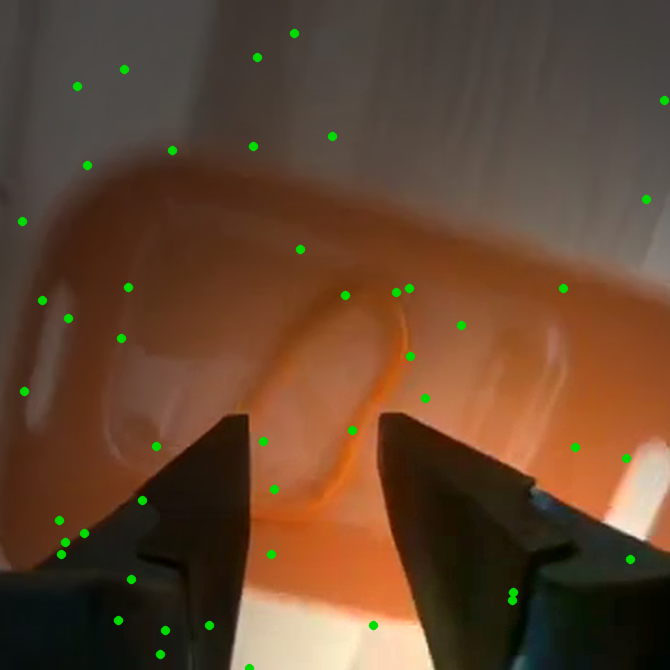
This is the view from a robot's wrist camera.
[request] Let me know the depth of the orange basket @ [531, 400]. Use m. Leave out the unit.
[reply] 0.181
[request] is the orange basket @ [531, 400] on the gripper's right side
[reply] Yes
